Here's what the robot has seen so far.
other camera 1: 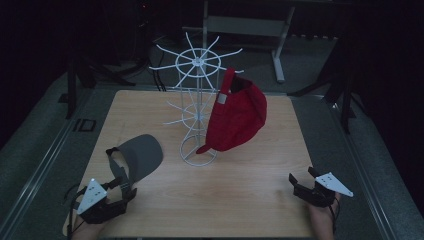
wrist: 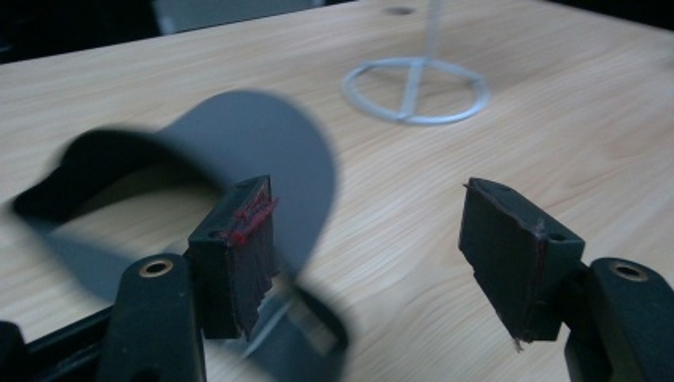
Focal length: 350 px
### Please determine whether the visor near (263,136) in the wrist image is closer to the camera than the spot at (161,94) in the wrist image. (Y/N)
Y.

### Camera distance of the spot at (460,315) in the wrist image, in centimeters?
It's about 17.0 cm away.

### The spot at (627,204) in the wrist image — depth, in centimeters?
The spot at (627,204) in the wrist image sits about 22.7 cm away.

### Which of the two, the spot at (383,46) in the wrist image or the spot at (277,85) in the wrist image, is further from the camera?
Looks like the spot at (383,46) in the wrist image.

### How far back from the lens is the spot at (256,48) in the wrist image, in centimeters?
42.9 cm or so.

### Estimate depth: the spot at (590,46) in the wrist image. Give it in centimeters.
The spot at (590,46) in the wrist image sits about 43.8 cm away.

